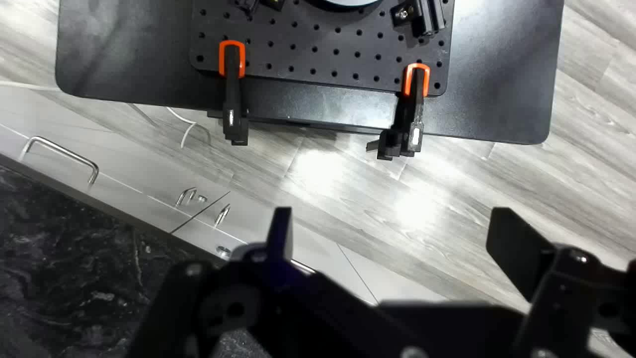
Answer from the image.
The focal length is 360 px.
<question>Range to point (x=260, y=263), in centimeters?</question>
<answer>11.1</answer>
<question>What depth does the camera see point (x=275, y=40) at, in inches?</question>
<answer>16.1</answer>
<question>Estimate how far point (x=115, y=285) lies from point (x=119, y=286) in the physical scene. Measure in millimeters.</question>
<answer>5</answer>
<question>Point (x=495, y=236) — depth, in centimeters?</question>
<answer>15.5</answer>
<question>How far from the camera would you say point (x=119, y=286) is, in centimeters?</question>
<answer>44.5</answer>
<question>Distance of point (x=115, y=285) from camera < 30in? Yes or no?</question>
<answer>Yes.</answer>
